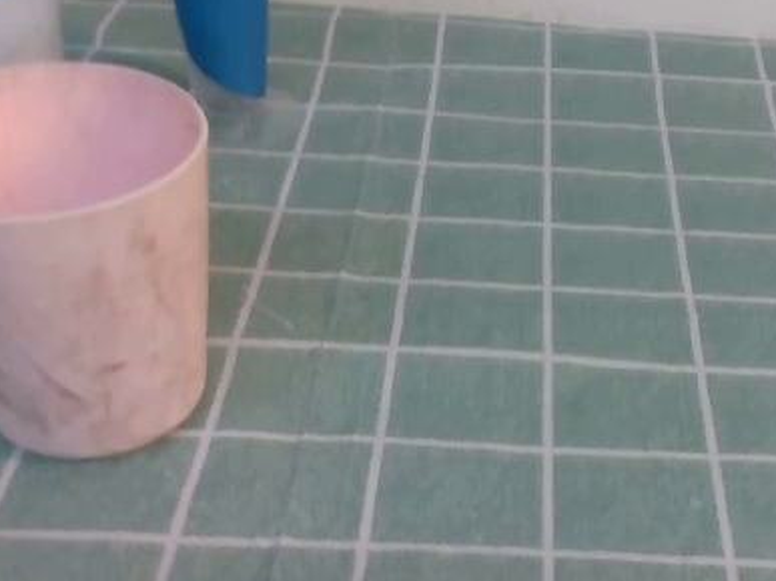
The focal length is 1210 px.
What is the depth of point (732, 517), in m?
0.320
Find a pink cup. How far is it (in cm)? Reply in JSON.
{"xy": [67, 253], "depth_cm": 25.9}
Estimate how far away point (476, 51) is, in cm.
50.7
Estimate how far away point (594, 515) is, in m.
0.316
